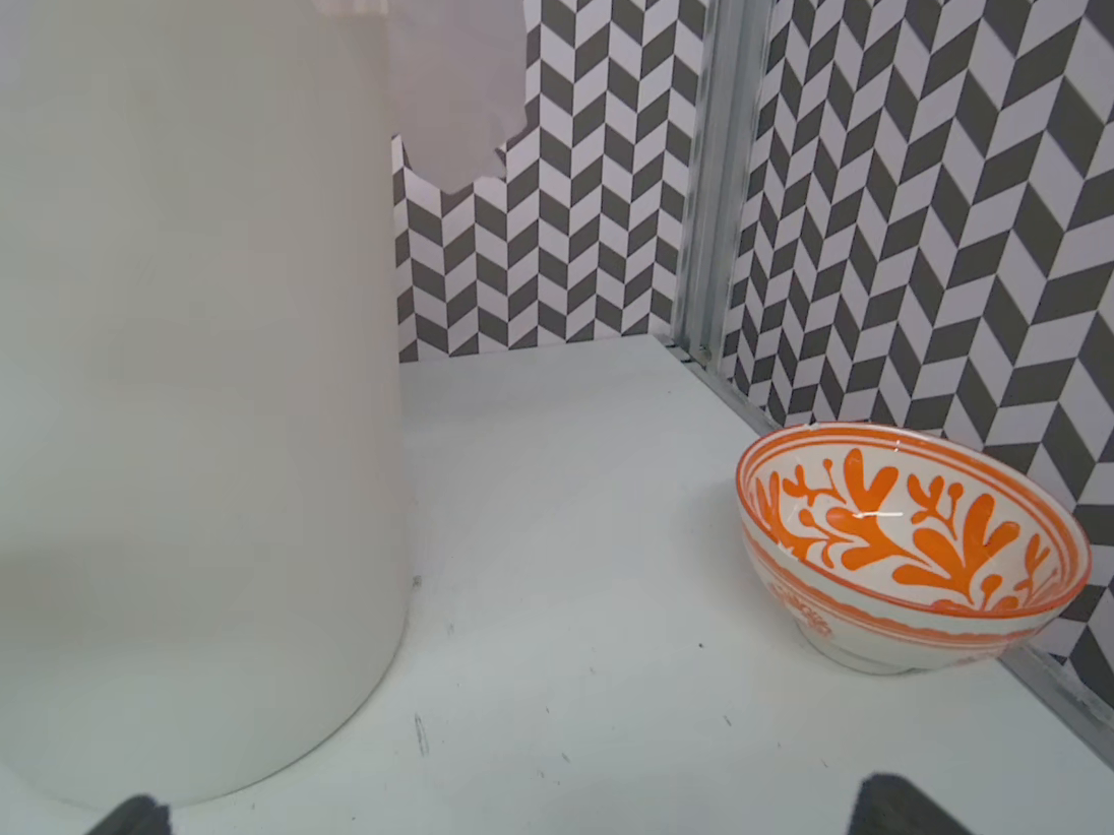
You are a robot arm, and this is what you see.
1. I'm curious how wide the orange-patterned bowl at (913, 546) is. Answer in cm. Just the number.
12.0
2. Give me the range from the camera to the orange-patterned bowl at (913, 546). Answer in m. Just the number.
0.294
